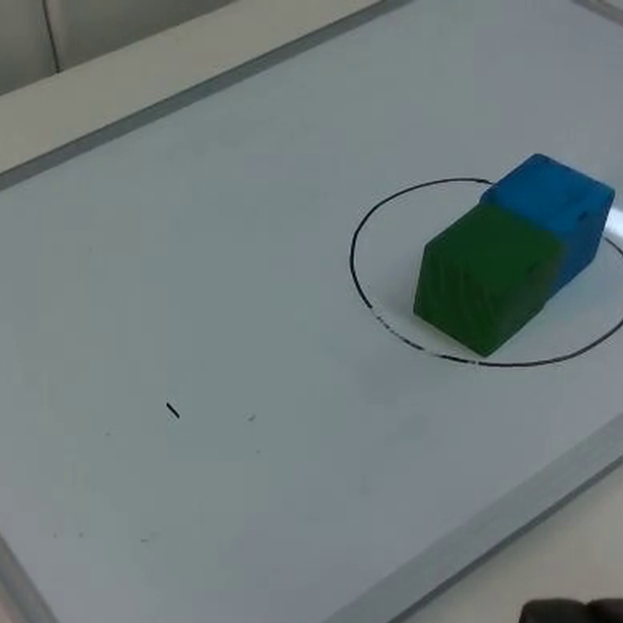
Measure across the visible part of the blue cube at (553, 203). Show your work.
Actual span ≈ 6.3 cm
Edge pixels: (524, 164), (593, 256)
Span in pixels = sqrt((593 - 524)^2 + (256 - 164)^2) = 115 px
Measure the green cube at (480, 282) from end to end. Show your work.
Actual span ≈ 6.7 cm
Edge pixels: (449, 333), (521, 218)
Span in pixels = sqrt((521 - 449)^2 + (333 - 218)^2) = 136 px
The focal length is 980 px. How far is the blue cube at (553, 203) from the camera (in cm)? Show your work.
Depth = focal length * actual span / span in pixels = 980 * 6.3 / 115 = 53.7 cm
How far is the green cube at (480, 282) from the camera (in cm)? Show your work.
Depth = focal length * actual span / span in pixels = 980 * 6.7 / 136 = 48.3 cm
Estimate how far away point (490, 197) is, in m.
0.515
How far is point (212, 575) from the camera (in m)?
0.438
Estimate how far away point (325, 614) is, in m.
0.423
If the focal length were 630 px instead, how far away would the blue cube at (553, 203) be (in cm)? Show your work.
Depth = focal length * actual span / span in pixels = 630 * 6.3 / 115 = 34.5 cm
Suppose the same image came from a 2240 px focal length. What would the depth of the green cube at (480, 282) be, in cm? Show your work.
Depth = focal length * actual span / span in pixels = 2240 * 6.7 / 136 = 110.4 cm
